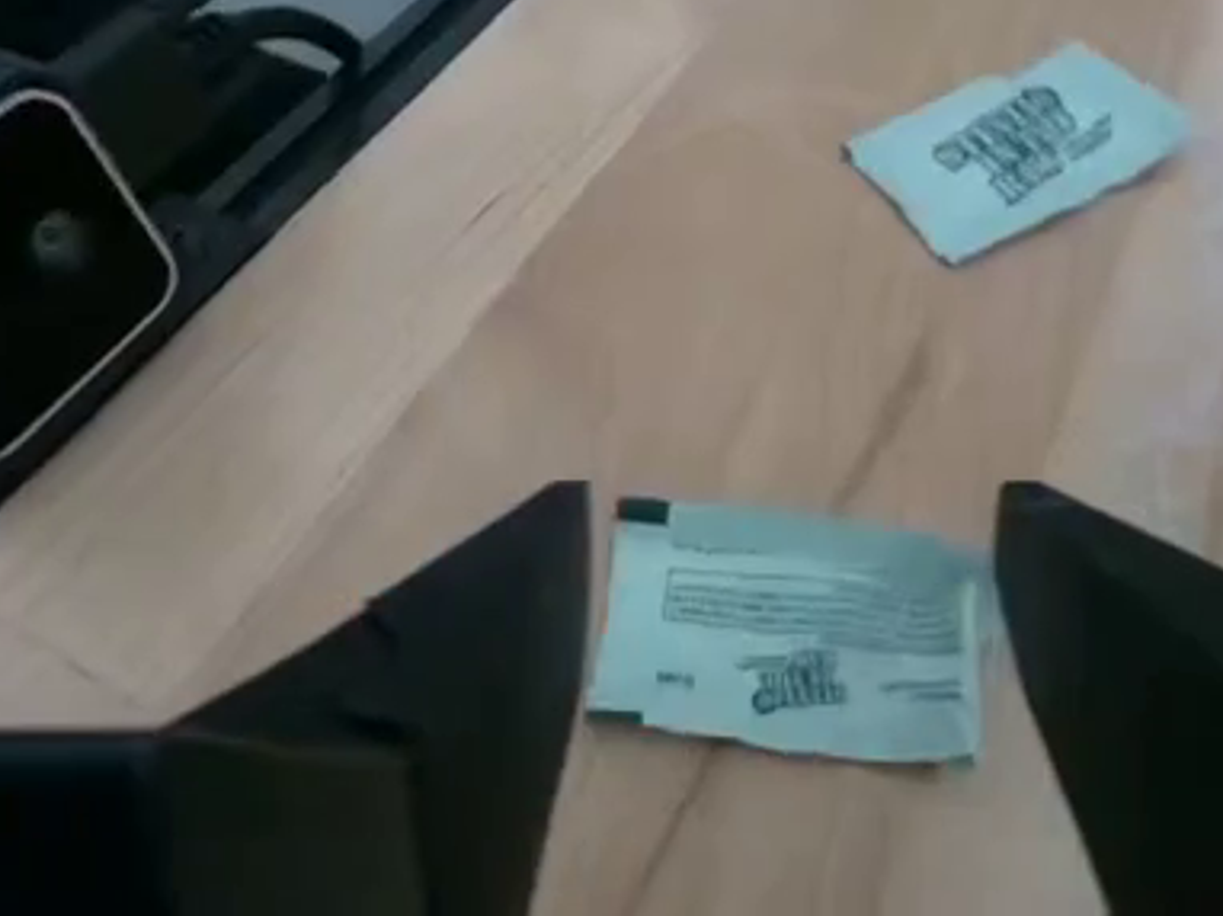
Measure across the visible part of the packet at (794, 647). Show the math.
True span ≈ 3.4 cm
Endpoints: (781, 754), (812, 512)
Span in pixels = √((812 - 781)² + (754 - 512)²) = 244 px
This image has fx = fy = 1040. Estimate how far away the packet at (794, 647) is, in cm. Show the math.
Depth = focal length · true span / span in pixels = 1040 · 3.4 / 244 = 14.5 cm
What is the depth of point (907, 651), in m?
0.140
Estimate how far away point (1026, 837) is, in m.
0.128
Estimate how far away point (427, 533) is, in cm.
15.1
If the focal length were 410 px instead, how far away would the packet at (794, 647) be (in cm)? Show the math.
Depth = focal length · true span / span in pixels = 410 · 3.4 / 244 = 5.7 cm
